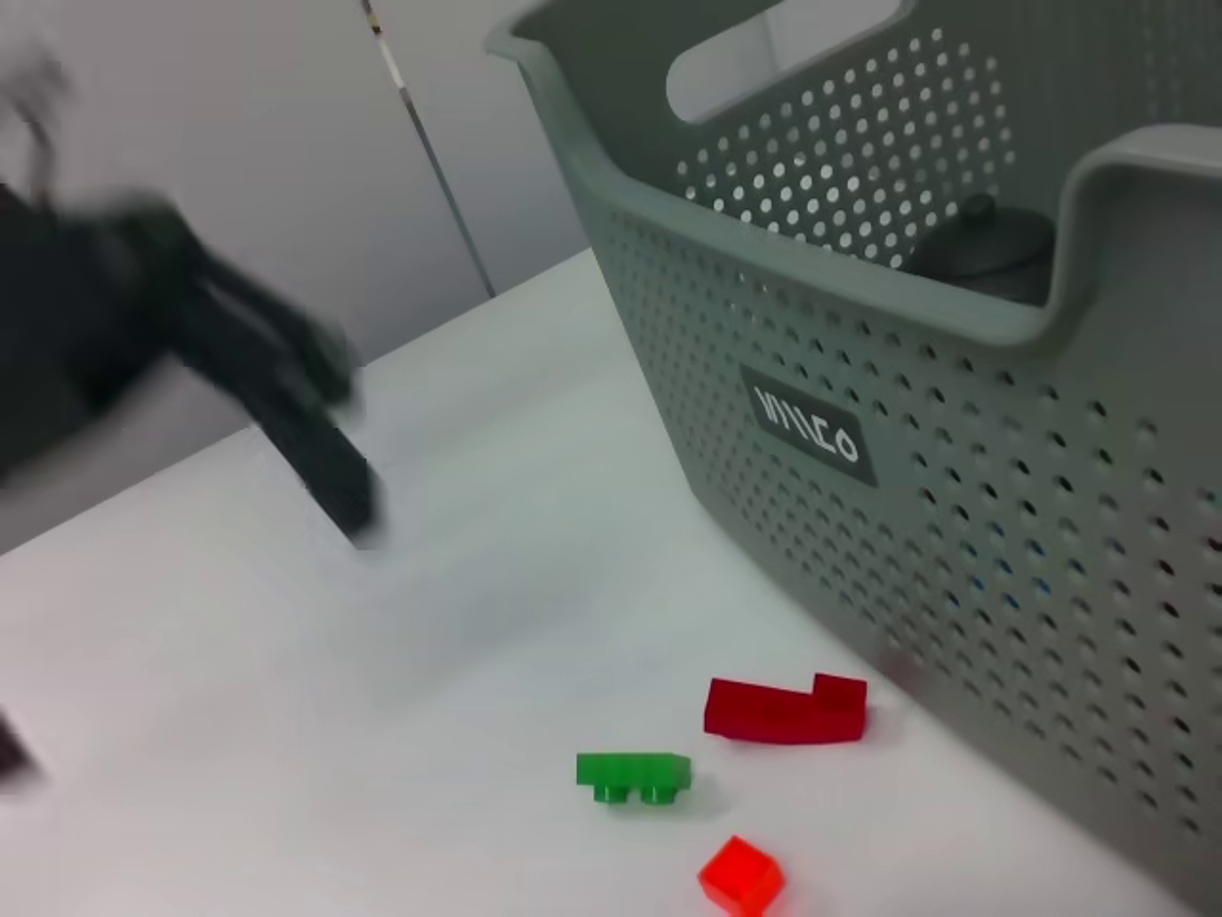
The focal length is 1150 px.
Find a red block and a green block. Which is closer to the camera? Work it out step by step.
Red block: pixel (739, 879), depth: about 30.3 cm
Green block: pixel (659, 774), depth: about 33.9 cm
Compare the depths: 30.3 < 33.9
Answer: red block
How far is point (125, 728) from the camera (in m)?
0.475
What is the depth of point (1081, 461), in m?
0.207
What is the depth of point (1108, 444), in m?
0.199
